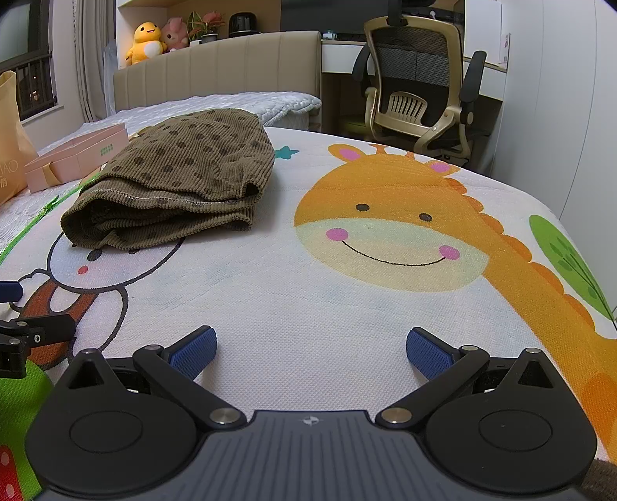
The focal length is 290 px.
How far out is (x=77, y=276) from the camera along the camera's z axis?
0.20m

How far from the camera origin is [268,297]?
0.614 feet

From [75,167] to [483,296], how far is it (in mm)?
656

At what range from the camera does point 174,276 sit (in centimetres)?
20.2

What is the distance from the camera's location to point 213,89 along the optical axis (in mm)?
1411

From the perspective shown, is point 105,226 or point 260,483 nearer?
point 260,483

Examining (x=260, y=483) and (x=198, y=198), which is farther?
(x=198, y=198)

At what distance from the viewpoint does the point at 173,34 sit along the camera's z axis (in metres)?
1.65

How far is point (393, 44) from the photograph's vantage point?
1.00 meters

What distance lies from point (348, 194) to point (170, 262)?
0.19 m

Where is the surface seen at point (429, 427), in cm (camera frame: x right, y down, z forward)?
(2.6, 3.7, 5.0)

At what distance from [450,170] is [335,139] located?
0.613 ft

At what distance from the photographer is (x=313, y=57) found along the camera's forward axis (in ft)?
3.98

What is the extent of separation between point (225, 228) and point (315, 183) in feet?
0.40

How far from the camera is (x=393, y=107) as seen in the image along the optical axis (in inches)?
44.79

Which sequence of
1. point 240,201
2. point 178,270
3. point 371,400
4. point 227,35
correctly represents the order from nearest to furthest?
point 371,400
point 178,270
point 240,201
point 227,35

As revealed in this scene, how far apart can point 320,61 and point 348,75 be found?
192mm

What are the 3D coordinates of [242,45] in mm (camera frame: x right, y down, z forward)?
(-349, -1090, 1242)

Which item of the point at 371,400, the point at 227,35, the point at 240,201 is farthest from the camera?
the point at 227,35

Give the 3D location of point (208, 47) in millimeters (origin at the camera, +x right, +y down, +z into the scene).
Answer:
(-563, -1151, 1285)

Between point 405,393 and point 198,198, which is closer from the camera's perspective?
point 405,393

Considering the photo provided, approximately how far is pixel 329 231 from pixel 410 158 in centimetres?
20.8

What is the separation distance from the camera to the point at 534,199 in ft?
1.10
